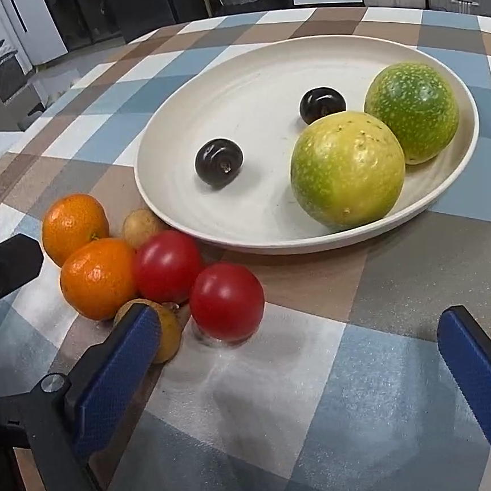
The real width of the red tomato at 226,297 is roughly 3 cm.
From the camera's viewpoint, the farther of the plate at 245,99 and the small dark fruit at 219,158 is the plate.
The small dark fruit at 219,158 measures 3 cm across.
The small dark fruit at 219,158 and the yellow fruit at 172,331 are 10 cm apart.
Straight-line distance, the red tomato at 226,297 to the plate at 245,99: 19 cm.
